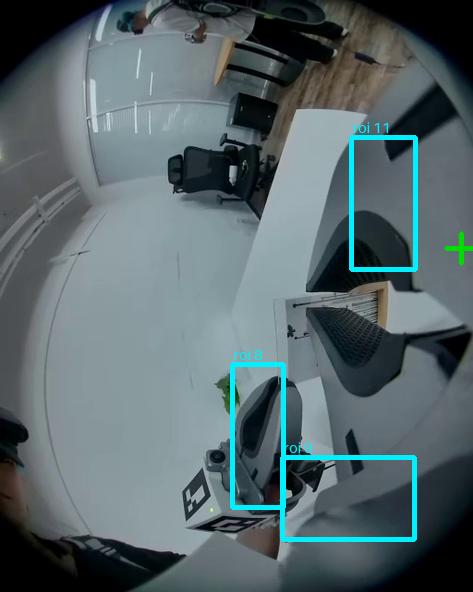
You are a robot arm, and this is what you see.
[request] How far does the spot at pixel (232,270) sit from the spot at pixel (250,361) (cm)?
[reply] 67.6 cm
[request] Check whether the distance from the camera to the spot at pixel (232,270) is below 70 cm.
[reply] nope
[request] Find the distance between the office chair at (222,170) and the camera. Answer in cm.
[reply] 115.1 cm
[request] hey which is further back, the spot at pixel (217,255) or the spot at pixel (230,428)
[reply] the spot at pixel (217,255)
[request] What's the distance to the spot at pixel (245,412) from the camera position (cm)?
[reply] 14.8 cm
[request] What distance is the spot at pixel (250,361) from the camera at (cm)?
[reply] 66.3 cm
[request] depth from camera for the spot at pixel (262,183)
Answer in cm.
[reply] 138.9 cm
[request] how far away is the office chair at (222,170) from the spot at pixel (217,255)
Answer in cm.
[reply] 95.2 cm
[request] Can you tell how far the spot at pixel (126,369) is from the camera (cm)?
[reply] 59.3 cm
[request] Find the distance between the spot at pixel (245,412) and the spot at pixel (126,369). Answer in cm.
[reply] 79.3 cm
